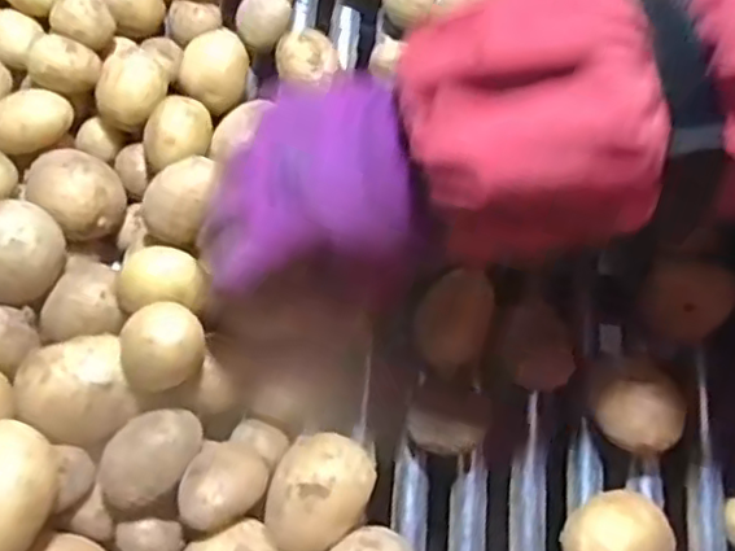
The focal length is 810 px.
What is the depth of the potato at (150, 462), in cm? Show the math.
Edge pixels: (184, 409), (118, 514)
Actual size: about 6.1 cm
Apparent size = sqrt((184 - 118)^2 + (514 - 409)^2) = 124 px
Distance from the camera = focal length * actual size / apparent size = 810 * 6.1 / 124 = 39.8 cm
